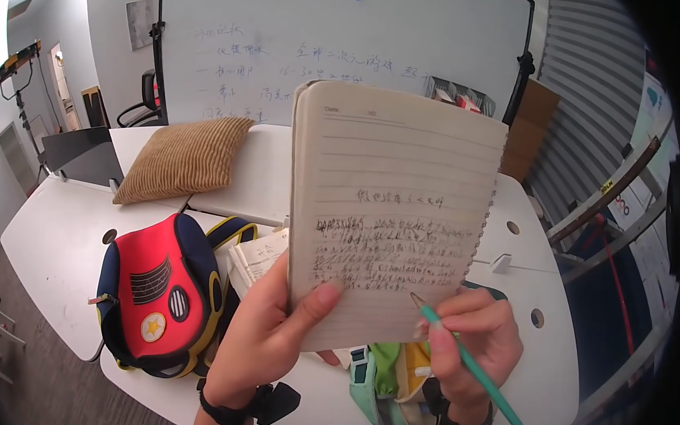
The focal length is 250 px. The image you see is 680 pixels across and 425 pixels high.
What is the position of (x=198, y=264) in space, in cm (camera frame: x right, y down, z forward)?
(-23.2, 8.7, 35.8)

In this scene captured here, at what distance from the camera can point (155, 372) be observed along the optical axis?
0.257 m

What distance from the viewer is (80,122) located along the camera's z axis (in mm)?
1704

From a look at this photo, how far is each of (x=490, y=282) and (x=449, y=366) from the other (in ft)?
1.580

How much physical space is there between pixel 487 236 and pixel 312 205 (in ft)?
2.193

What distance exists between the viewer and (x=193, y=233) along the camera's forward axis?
435 millimetres

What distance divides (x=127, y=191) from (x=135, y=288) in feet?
1.146

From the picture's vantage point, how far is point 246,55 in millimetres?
736

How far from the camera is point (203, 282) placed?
1.103 ft

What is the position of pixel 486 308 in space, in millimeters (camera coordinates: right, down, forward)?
(101, 63, 138)

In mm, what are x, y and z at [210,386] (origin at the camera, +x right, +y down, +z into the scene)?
(-100, 144, 147)

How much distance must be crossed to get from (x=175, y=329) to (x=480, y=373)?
1.386 feet

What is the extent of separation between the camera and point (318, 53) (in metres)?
0.732

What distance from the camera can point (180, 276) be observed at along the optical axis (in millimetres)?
338

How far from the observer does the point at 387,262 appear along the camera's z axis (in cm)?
17.3

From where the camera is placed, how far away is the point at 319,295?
0.558 feet

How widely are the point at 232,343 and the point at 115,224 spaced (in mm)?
676

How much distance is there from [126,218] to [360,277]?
2.369 ft
